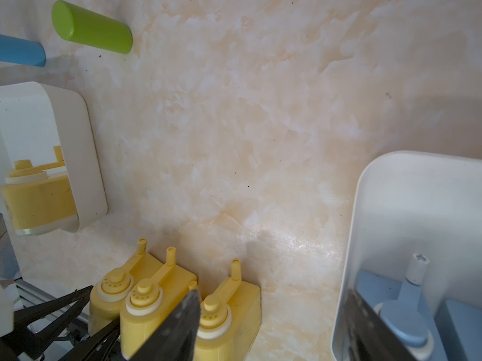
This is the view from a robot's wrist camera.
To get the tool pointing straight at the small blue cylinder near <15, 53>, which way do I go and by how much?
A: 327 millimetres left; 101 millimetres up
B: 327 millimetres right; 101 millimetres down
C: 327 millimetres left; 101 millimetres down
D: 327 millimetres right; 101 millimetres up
A
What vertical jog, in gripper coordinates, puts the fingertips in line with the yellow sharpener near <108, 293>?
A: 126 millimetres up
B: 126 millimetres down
B
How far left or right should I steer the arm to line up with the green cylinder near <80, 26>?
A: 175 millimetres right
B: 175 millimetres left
B
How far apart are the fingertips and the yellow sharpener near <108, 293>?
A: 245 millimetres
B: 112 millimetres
A
